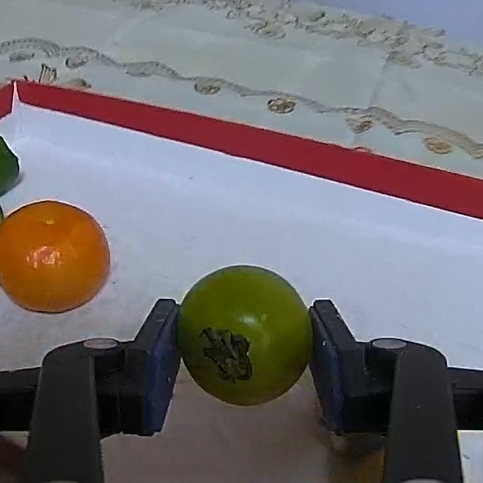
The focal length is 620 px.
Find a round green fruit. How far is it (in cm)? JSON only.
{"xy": [246, 334], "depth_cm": 12.1}
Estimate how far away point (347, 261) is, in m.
0.267
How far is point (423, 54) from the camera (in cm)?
52.5
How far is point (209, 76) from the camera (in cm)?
43.9
